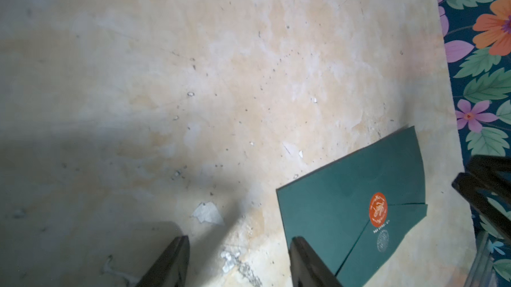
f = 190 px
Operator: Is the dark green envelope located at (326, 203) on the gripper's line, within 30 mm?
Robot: No
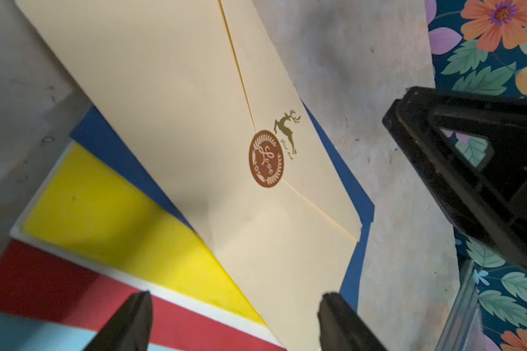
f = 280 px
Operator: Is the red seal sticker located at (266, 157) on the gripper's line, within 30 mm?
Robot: Yes
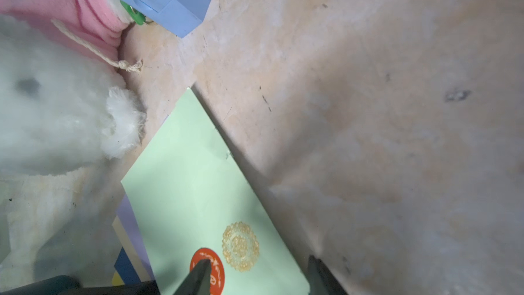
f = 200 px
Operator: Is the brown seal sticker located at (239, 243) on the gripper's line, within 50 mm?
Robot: Yes
